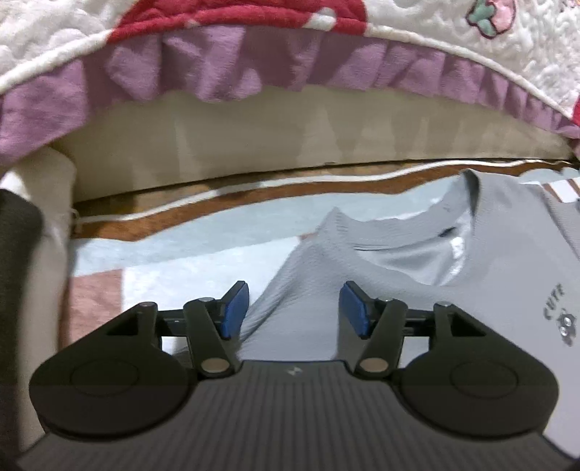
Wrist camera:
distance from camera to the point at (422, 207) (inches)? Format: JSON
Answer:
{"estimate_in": 9.2}
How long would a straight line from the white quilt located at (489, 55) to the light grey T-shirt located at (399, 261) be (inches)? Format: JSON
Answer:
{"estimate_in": 8.6}
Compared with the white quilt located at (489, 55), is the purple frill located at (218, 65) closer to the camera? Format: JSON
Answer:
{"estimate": true}
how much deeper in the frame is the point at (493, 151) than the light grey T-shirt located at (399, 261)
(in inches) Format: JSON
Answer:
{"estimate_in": 4.4}
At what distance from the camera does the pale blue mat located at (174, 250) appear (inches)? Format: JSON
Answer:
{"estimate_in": 7.2}
